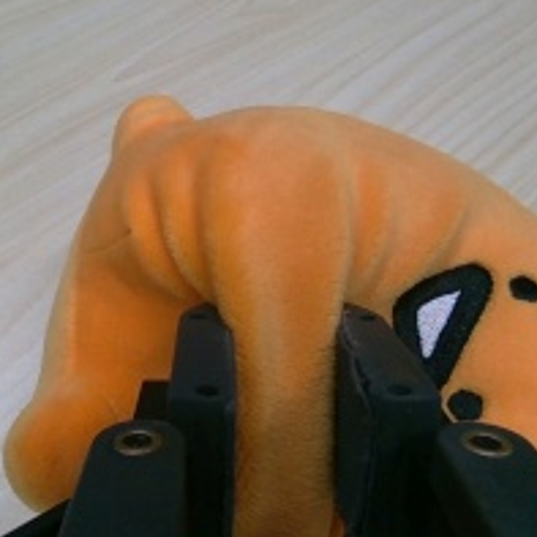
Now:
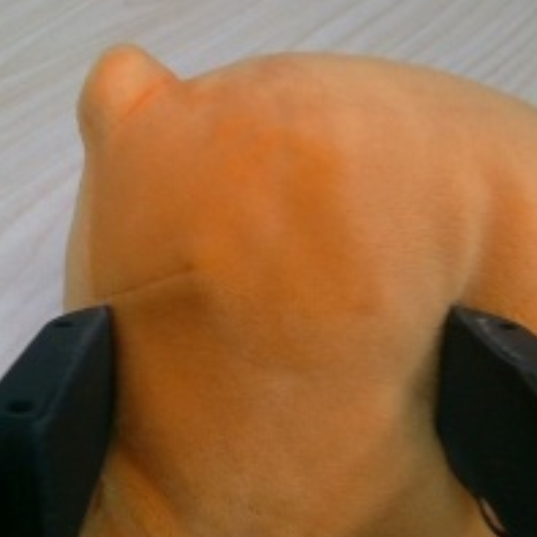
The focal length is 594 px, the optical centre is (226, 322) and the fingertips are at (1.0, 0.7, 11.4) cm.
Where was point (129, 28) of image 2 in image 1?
[241, 35]
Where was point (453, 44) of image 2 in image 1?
out of view
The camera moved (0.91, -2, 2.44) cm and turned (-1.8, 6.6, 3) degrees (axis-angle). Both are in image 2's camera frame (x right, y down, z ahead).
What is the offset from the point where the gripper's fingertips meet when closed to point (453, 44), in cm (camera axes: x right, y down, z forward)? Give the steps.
In image 1: out of view, so can't triangulate
Estimated depth ≈ 26.3 cm
Right of the camera ≈ 10.2 cm
Down from the camera ≈ -12.4 cm
Offset = (right, down, depth) - fingertips = (10.2, -12.4, 26.3) - (1.0, 0.7, 11.4) = (9.2, -13.1, 14.9) cm
Between the fingers? no
